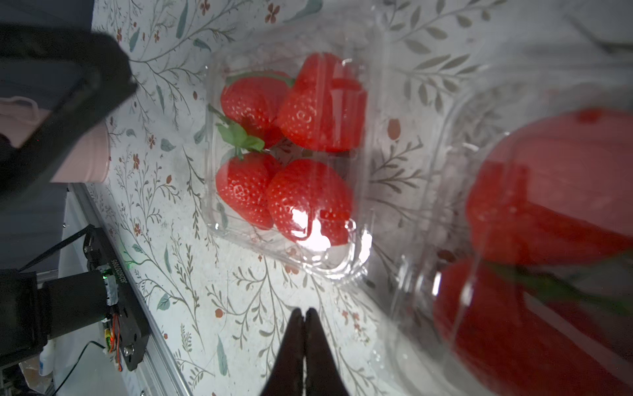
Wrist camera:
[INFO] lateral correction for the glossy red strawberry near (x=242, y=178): left
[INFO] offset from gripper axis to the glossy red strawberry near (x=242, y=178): left 1.3 in and up 1.8 in
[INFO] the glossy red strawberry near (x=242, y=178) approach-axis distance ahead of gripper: 1.6 in
